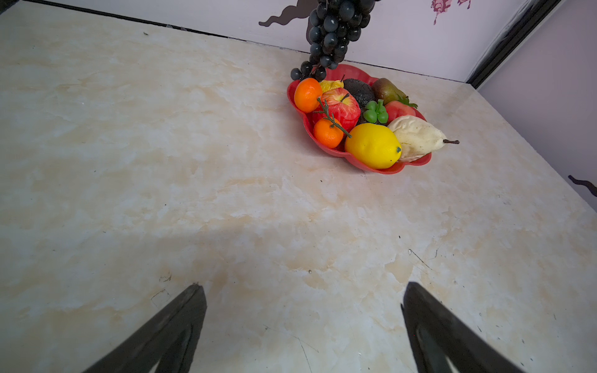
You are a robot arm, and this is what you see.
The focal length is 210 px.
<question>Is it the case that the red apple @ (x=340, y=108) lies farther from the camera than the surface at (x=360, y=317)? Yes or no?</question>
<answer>Yes</answer>
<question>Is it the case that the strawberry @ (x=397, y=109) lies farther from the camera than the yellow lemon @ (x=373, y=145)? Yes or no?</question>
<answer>Yes</answer>
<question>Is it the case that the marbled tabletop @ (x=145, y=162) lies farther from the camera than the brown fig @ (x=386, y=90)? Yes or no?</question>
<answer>No</answer>
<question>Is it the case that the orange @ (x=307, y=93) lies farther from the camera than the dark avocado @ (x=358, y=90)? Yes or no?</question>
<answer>No</answer>
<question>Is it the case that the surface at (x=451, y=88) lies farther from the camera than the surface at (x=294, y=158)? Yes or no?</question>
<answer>Yes</answer>
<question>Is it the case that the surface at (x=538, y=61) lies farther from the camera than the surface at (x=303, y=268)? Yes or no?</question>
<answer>Yes</answer>
